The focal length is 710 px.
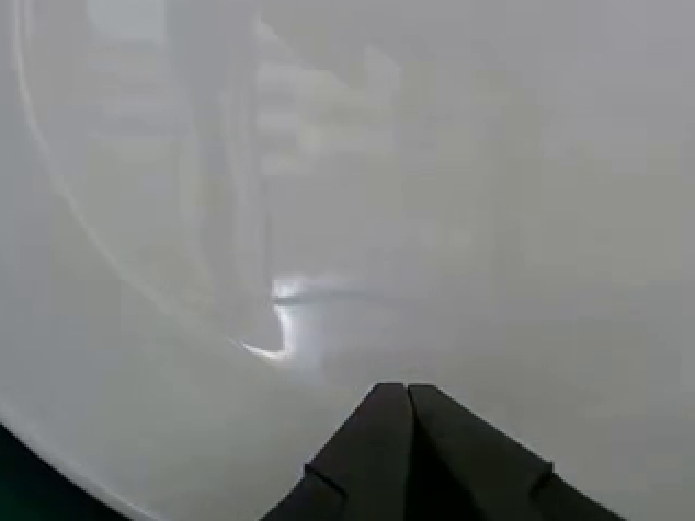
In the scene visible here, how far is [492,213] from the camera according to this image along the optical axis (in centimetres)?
13.2

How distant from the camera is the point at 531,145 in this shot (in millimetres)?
135

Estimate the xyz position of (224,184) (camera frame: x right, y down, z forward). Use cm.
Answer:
(-2.3, -1.4, 13.3)

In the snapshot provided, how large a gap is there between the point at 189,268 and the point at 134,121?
0.103 ft

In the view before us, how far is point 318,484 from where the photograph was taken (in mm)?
71

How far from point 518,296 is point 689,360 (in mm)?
32

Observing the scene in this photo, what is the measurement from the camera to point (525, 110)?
13.7 centimetres

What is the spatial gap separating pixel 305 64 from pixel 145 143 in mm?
34

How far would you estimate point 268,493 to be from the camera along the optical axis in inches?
4.56

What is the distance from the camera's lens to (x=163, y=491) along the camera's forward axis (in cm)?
11.4

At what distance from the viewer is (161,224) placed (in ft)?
0.43

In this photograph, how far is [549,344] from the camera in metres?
0.13

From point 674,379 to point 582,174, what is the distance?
4.1 cm

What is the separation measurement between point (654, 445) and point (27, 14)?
0.14 meters

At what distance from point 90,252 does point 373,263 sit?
5.2cm

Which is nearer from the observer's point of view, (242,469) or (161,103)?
(242,469)

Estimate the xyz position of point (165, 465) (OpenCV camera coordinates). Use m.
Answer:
(-0.030, 0.034, 0.116)

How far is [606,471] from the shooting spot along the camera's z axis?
11.9 centimetres

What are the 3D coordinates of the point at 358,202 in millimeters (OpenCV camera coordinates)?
(2, -11, 132)
